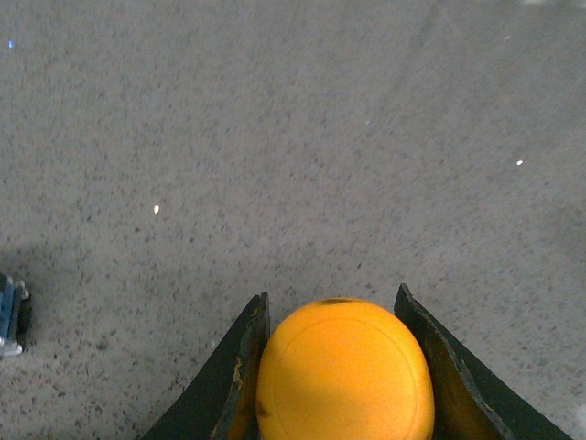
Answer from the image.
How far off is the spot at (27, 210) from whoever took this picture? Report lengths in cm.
20.1
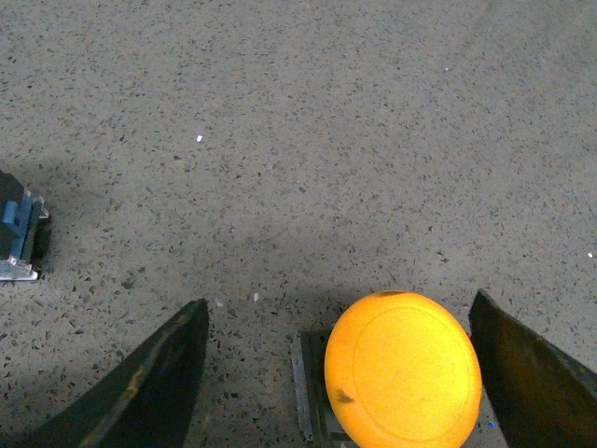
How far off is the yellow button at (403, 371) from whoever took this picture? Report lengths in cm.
8.1
